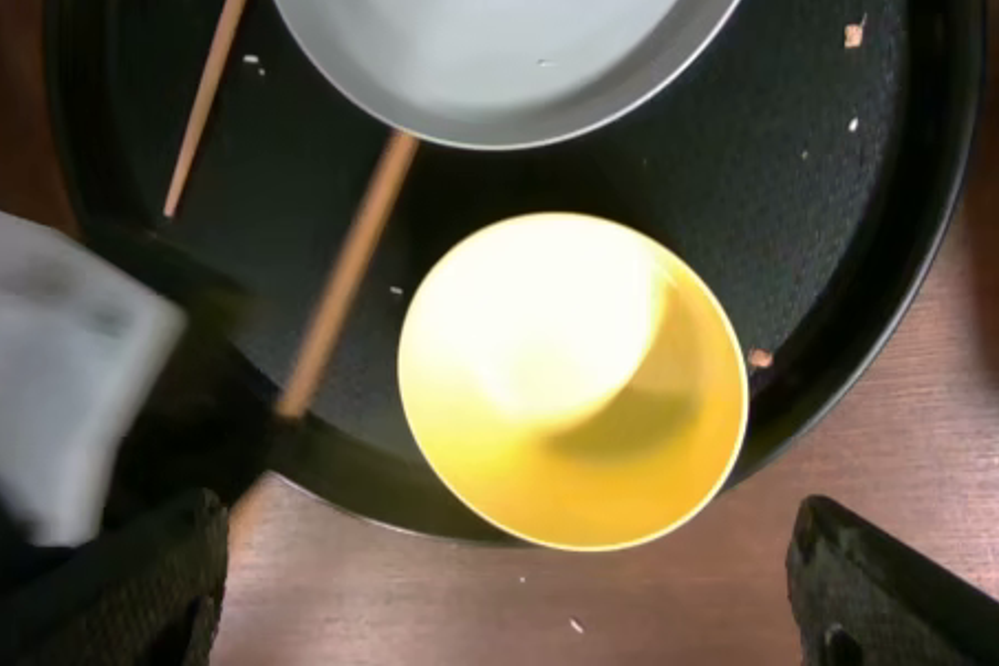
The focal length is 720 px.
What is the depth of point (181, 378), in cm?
19.6
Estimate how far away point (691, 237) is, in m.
0.264
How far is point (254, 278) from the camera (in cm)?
33.1
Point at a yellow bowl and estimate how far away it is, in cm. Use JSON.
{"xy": [570, 364], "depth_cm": 28.5}
